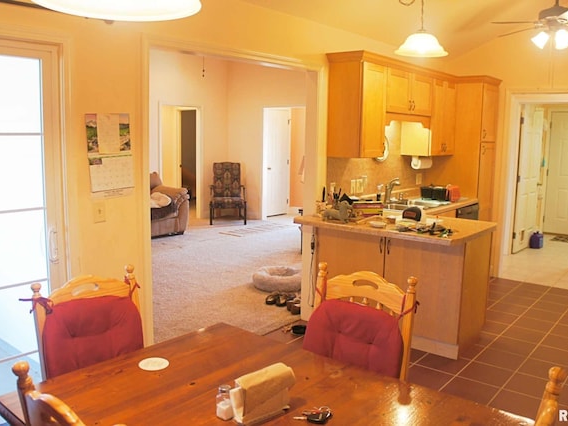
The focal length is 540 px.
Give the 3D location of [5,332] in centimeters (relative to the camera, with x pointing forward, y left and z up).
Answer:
(290, 150, -64)

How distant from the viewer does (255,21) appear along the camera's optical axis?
405 centimetres

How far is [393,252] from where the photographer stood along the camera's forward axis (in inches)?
163

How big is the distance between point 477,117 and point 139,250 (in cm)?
440

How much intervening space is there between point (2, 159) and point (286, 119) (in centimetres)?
835

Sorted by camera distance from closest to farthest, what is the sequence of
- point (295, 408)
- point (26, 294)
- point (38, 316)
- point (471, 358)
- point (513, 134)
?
1. point (295, 408)
2. point (38, 316)
3. point (26, 294)
4. point (471, 358)
5. point (513, 134)

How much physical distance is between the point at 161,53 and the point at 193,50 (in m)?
5.87

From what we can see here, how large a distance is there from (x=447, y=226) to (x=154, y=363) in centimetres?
290

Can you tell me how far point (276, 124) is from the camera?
10.6 metres

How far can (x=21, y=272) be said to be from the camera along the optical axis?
2.97 m

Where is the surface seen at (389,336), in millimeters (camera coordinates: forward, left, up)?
(2078, -409, -479)

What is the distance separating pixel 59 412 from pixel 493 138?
6.44 m

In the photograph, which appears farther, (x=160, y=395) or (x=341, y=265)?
(x=341, y=265)

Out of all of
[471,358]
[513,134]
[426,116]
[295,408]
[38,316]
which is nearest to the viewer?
[295,408]

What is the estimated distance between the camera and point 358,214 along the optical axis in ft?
14.6

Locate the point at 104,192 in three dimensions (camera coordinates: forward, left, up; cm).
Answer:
(324, 108, 12)

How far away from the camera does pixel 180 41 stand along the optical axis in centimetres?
351

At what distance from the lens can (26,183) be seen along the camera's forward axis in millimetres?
2944

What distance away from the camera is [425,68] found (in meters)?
5.61

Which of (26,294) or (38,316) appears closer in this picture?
(38,316)

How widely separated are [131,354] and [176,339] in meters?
0.21

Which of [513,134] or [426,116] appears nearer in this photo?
[426,116]

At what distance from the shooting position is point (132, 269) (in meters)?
2.33
